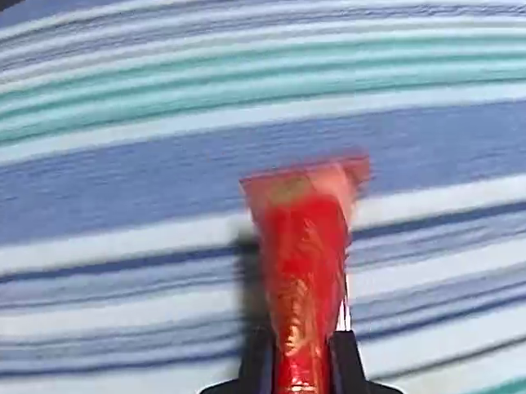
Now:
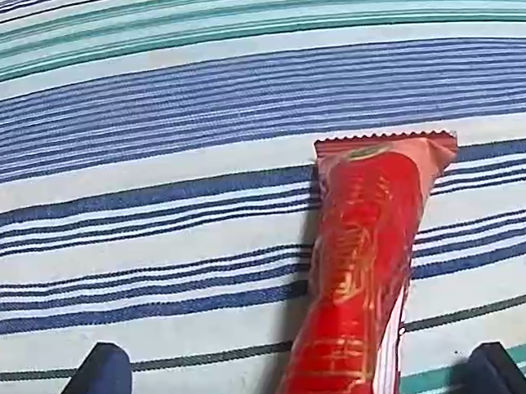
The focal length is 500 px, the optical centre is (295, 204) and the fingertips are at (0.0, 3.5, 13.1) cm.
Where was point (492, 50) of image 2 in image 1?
[441, 118]
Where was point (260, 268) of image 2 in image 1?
[211, 334]
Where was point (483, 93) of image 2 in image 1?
[425, 164]
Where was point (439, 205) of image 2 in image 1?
[368, 278]
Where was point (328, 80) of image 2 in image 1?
[281, 156]
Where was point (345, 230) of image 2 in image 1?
[285, 283]
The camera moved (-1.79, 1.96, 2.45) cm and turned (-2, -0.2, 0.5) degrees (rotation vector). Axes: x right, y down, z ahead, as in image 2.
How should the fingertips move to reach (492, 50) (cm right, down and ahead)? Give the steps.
Same point in image 1: (441, 118)
Lens distortion: too large to triangulate
Depth ≈ 20.2 cm
Right of the camera ≈ 8.7 cm
Down from the camera ≈ -6.8 cm
Offset = (right, down, depth) − fingertips = (8.7, -6.8, 20.2) − (0.0, 3.5, 13.1) = (8.7, -10.3, 7.1) cm
Between the fingers? no
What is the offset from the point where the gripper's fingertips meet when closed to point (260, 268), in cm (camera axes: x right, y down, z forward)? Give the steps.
Same point in image 1: (211, 334)
Lens distortion: too large to triangulate
Depth ≈ 13.6 cm
Right of the camera = (x − centre x) × depth / focal length = (260 − 295) × 13.6 / 500 = -1.0 cm
Down from the camera = (y − centre y) × depth / focal length = (268 − 204) × 13.6 / 500 = 1.7 cm
Offset = (right, down, depth) − fingertips = (-1.0, 1.7, 13.6) − (0.0, 3.5, 13.1) = (-1.0, -1.8, 0.5) cm
Between the fingers? maybe
